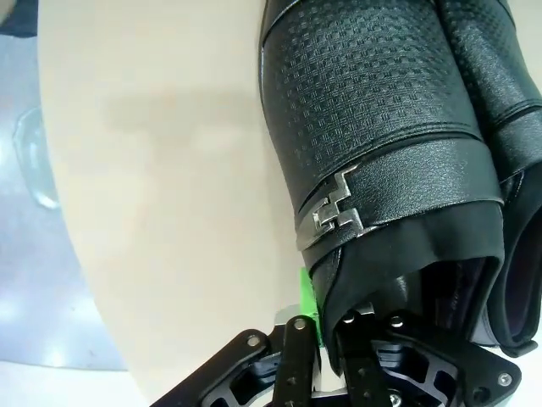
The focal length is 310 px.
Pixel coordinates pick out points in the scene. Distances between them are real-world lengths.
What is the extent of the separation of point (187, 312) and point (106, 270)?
60 mm

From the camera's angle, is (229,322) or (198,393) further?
(229,322)

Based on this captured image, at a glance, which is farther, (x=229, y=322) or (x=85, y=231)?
(x=229, y=322)

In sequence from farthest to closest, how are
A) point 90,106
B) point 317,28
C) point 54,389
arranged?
point 54,389 → point 90,106 → point 317,28

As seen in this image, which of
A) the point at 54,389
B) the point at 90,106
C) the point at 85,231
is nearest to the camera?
the point at 90,106

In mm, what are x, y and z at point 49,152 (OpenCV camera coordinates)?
(-130, -33, 144)

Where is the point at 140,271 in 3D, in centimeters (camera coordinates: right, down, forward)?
(-8.2, 3.9, 17.7)

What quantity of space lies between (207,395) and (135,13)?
17.6cm

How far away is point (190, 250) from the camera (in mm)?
178

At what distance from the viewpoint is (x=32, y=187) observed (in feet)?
1.95

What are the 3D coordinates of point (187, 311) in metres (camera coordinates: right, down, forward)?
(-0.056, 0.068, 0.192)

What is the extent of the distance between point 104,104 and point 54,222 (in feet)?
3.95

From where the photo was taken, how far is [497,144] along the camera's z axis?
108mm

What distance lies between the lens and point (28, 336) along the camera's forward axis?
3.951 feet

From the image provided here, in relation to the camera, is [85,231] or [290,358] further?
[85,231]

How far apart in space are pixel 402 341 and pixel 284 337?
0.04 m

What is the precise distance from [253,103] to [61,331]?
1648mm

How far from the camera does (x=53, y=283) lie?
112.5 cm

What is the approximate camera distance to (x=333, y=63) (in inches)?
4.18

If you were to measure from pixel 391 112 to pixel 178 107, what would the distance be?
107 millimetres

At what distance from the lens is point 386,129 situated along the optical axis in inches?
3.85

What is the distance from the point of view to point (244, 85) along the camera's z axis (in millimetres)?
152

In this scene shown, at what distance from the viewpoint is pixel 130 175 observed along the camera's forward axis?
15.7cm
